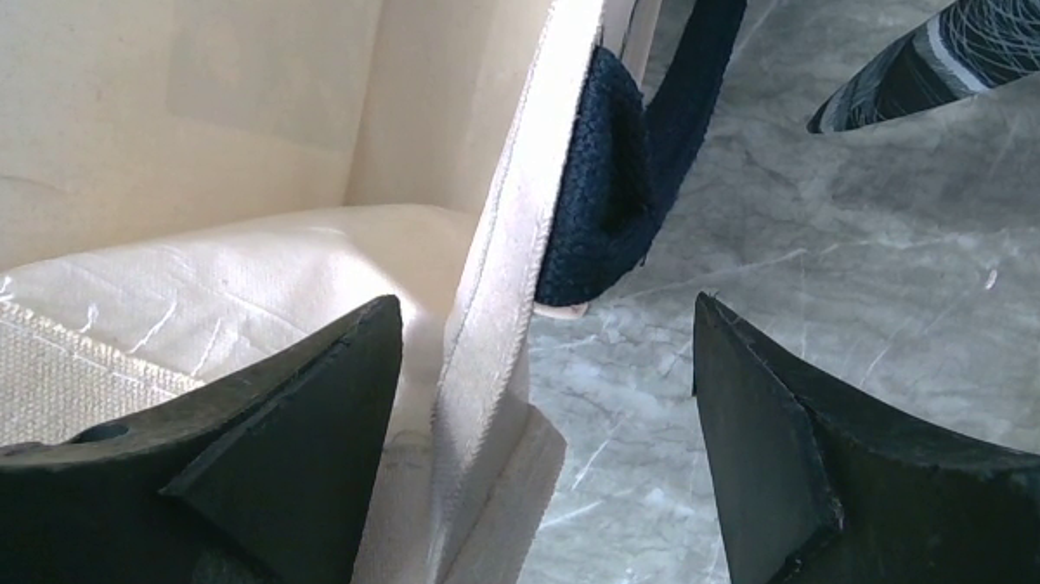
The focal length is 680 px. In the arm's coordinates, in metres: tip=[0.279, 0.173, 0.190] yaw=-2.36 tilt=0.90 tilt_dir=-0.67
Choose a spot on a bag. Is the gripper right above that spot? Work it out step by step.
Bag: at (299, 42)
Where the gripper would land: (543, 313)
Offset right in the image ≈ -0.128 m
Offset up in the image ≈ 0.099 m
Image right, in the arm's axes = (cos(yaw), sin(yaw)) = (cos(-2.36), sin(-2.36)) = (-0.710, -0.704)
Image up, in the arm's axes = (-sin(yaw), cos(yaw)) = (0.704, -0.710)
Move = offset right × image right + offset up × image up = -0.128 × (-0.710, -0.704) + 0.099 × (0.704, -0.710) = (0.161, 0.020) m
Target = tip + move = (0.279, 0.173) + (0.161, 0.020) = (0.440, 0.193) m
Distance to move = √(0.161² + 0.020²) = 0.162 m
Lined up (within 0.02 m)? 0.162 ≥ 0.02, so no
